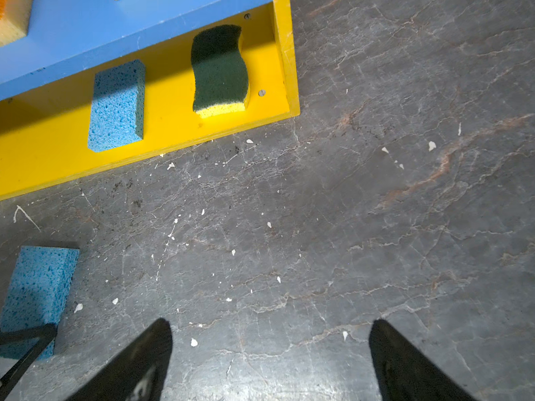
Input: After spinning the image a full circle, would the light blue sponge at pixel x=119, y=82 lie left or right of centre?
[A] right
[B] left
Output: B
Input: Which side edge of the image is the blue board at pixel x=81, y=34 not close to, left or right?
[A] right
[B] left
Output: A
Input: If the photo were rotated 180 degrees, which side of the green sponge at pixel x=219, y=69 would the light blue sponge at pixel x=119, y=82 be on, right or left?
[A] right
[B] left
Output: A
